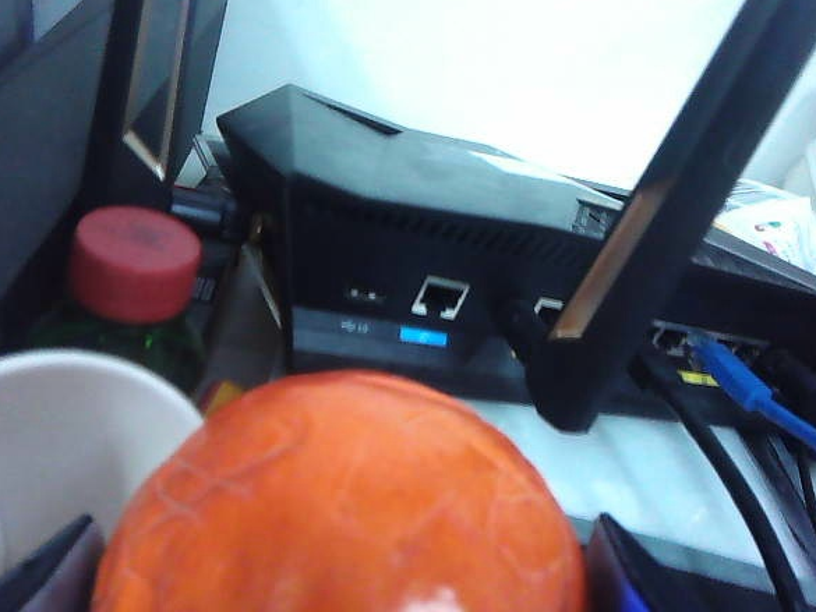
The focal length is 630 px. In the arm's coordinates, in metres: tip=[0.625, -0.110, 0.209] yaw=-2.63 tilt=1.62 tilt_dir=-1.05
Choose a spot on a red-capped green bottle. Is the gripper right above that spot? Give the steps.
Red-capped green bottle: at (133, 271)
Where the gripper would land: (346, 522)
Error right in the picture ≈ -0.055 m
Error up in the picture ≈ 0.062 m
Picture right, in the arm's axes = (cos(yaw), sin(yaw)) = (cos(-2.63), sin(-2.63)) = (-0.872, -0.490)
Picture up, in the arm's axes = (-sin(yaw), cos(yaw)) = (0.490, -0.872)
Move = error right × picture right + error up × picture up = -0.055 × (-0.872, -0.490) + 0.062 × (0.490, -0.872) = (0.078, -0.027) m
New position = tip + move = (0.625, -0.110) + (0.078, -0.027) = (0.703, -0.137) m
Length of the move = √(0.078² + (-0.027)²) = 0.083 m
Lined up (within 0.02 m)? 0.083 ≥ 0.02, so no
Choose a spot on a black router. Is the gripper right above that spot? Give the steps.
Black router: at (426, 248)
Where the gripper would land: (346, 522)
Error right in the picture ≈ 0.014 m
Error up in the picture ≈ 0.099 m
Picture right, in the arm's axes = (cos(yaw), sin(yaw)) = (cos(-2.63), sin(-2.63)) = (-0.872, -0.490)
Picture up, in the arm's axes = (-sin(yaw), cos(yaw)) = (0.490, -0.872)
Move = error right × picture right + error up × picture up = 0.014 × (-0.872, -0.490) + 0.099 × (0.490, -0.872) = (0.036, -0.093) m
New position = tip + move = (0.625, -0.110) + (0.036, -0.093) = (0.661, -0.203) m
Length of the move = √(0.036² + (-0.093)²) = 0.100 m
Lined up (within 0.02 m)? 0.100 ≥ 0.02, so no
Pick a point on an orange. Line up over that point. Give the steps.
Orange: at (342, 501)
Where the gripper would land: (346, 522)
Error right in the picture ≈ -0.002 m
Error up in the picture ≈ -0.012 m (as if seen from straight overhead; perspective puts the point's pixel above the landing spot)
Picture right, in the arm's axes = (cos(yaw), sin(yaw)) = (cos(-2.63), sin(-2.63)) = (-0.872, -0.490)
Picture up, in the arm's axes = (-sin(yaw), cos(yaw)) = (0.490, -0.872)
Move = error right × picture right + error up × picture up = -0.002 × (-0.872, -0.490) + (-0.012) × (0.490, -0.872) = (-0.004, 0.011) m
New position = tip + move = (0.625, -0.110) + (-0.004, 0.011) = (0.621, -0.099) m
Length of the move = √((-0.004)² + 0.011²) = 0.012 m
Lined up to begin with (within 0.02 m)? 0.012 < 0.02, so yes
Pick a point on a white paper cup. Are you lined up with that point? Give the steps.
White paper cup: at (35, 432)
Where the gripper would land: (346, 522)
Error right in the picture ≈ -0.059 m
Error up in the picture ≈ 0.025 m
Picture right, in the arm's axes = (cos(yaw), sin(yaw)) = (cos(-2.63), sin(-2.63)) = (-0.872, -0.490)
Picture up, in the arm's axes = (-sin(yaw), cos(yaw)) = (0.490, -0.872)
Move = error right × picture right + error up × picture up = -0.059 × (-0.872, -0.490) + 0.025 × (0.490, -0.872) = (0.064, 0.007) m
New position = tip + move = (0.625, -0.110) + (0.064, 0.007) = (0.689, -0.103) m
Length of the move = √(0.064² + 0.007²) = 0.064 m
Lined up (within 0.02 m)? 0.064 ≥ 0.02, so no
